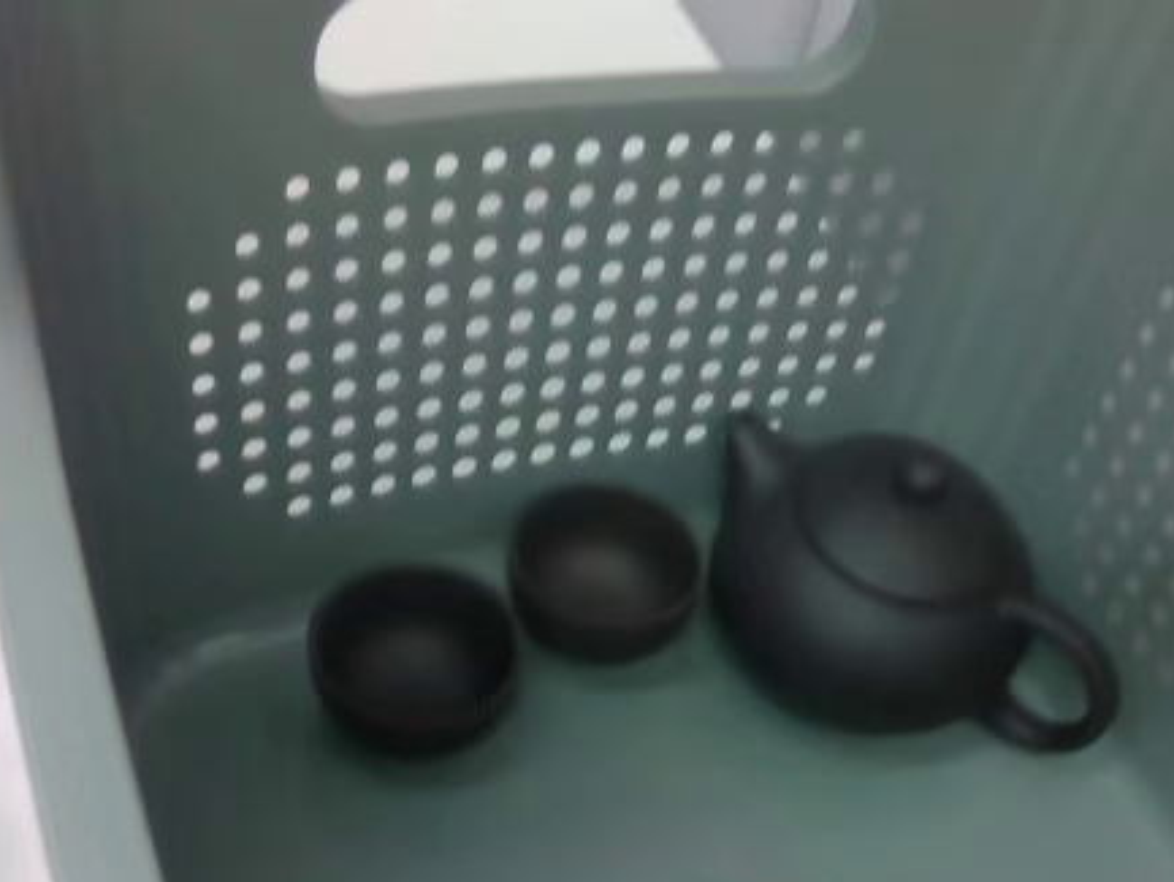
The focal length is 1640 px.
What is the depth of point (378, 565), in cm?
41.4
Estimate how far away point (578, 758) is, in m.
0.402
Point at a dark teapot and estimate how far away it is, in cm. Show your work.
Position in the image: (877, 603)
Opposite edges: (903, 731), (937, 448)
Apparent size = √((937 - 903)² + (731 - 448)²) = 285 px
True size ≈ 7.2 cm
Distance = focal length · true size / apparent size = 1640 · 7.2 / 285 = 41.4 cm
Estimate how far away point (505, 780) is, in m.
0.394
